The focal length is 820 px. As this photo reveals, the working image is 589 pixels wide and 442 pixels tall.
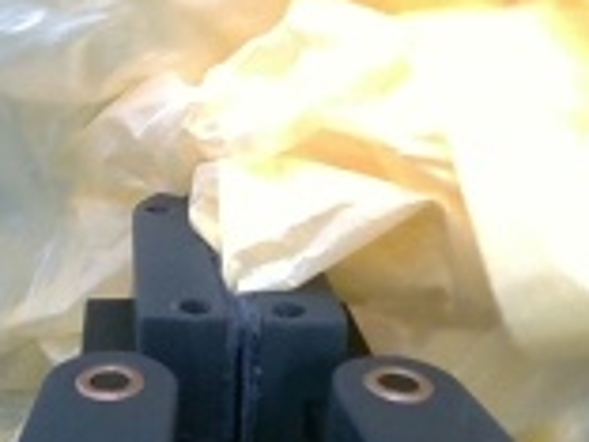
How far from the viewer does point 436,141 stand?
0.341 feet

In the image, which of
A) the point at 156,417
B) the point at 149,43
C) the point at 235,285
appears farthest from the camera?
the point at 149,43

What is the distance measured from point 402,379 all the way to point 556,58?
0.049 meters

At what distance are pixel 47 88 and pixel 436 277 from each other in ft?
0.225

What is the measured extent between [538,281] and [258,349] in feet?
0.107

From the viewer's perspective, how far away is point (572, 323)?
0.324ft

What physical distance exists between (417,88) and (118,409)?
57 millimetres

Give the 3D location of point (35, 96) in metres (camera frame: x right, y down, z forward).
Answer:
(-0.042, -0.020, 0.131)

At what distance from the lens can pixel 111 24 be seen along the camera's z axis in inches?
5.27

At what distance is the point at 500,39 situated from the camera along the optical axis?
0.111 meters

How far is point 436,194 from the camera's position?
104mm

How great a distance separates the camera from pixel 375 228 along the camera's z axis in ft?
0.335

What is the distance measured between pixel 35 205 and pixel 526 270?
85 mm

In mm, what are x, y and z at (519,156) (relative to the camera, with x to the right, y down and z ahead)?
(26, -7, 103)

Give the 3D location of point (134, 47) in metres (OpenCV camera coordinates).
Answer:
(-0.026, -0.028, 0.132)

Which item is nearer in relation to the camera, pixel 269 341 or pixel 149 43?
pixel 269 341

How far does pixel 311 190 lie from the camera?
0.104 meters

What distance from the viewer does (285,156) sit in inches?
4.39

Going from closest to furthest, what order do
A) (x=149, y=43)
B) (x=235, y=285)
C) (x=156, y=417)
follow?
(x=156, y=417) → (x=235, y=285) → (x=149, y=43)

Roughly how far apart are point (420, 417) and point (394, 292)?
35 mm

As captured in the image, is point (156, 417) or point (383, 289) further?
point (383, 289)

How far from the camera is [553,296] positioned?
0.098 m

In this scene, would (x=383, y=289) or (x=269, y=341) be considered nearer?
(x=269, y=341)
